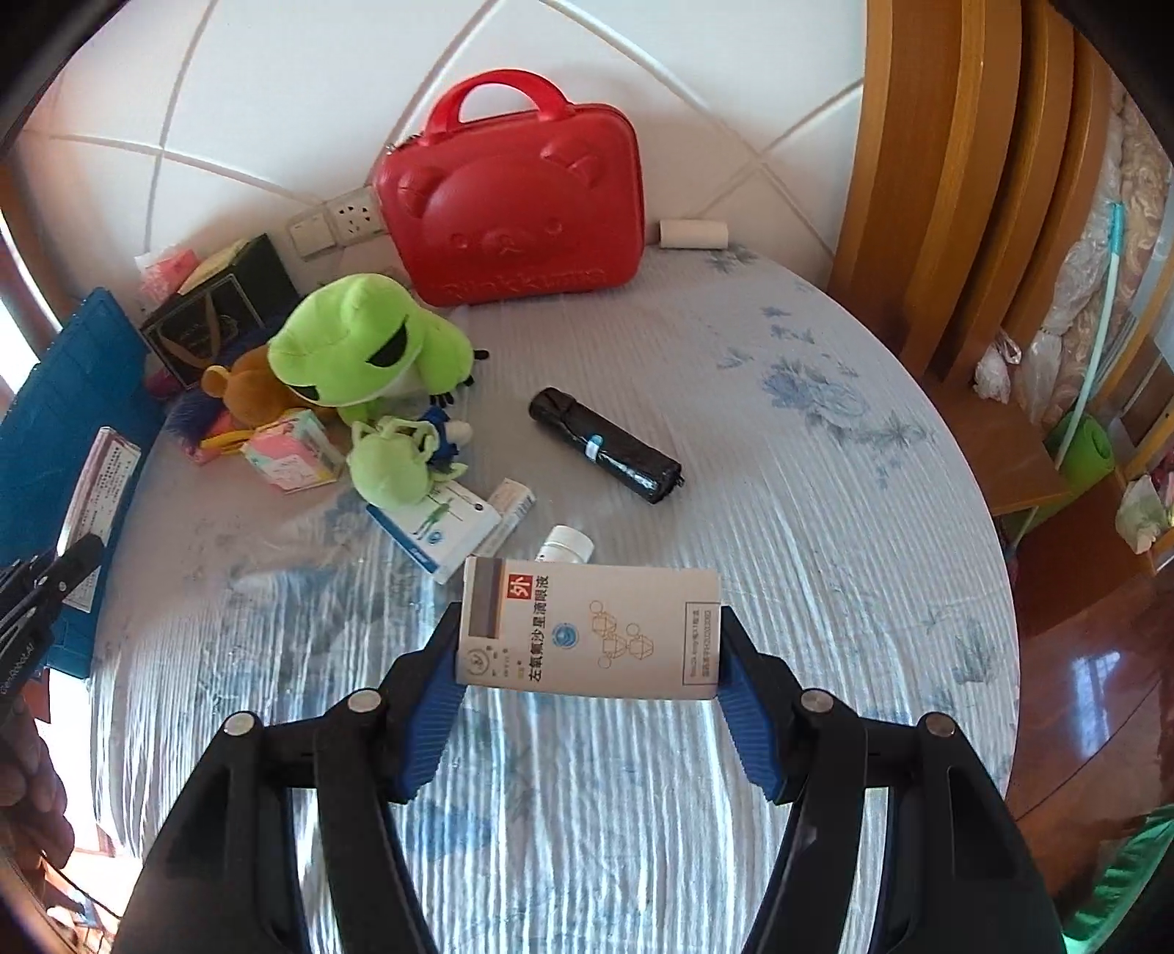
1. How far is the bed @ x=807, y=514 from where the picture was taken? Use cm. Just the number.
34.6
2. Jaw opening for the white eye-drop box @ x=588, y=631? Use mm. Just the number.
30
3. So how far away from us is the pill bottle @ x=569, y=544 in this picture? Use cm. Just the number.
32.2
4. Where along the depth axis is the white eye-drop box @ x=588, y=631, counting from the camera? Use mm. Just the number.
96
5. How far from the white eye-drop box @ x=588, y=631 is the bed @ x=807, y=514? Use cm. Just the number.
31.1
